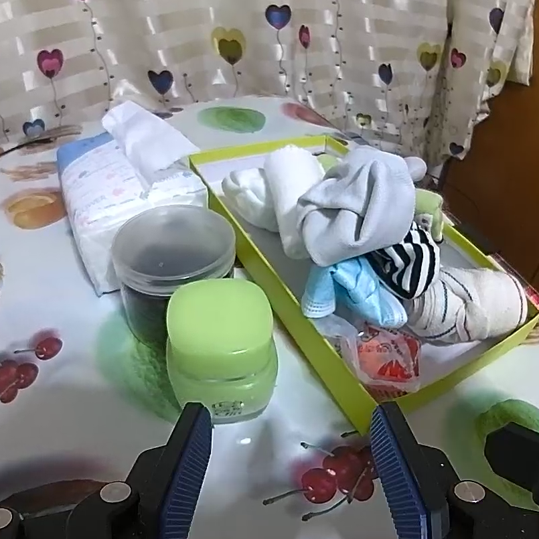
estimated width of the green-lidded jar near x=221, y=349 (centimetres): 4.8
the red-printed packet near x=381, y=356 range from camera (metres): 0.202
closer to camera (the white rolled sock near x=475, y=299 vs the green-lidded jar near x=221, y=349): green-lidded jar
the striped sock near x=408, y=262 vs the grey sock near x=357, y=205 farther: striped sock
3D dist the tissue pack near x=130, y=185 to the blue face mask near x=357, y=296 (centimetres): 15.3
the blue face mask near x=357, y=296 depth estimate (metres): 0.209
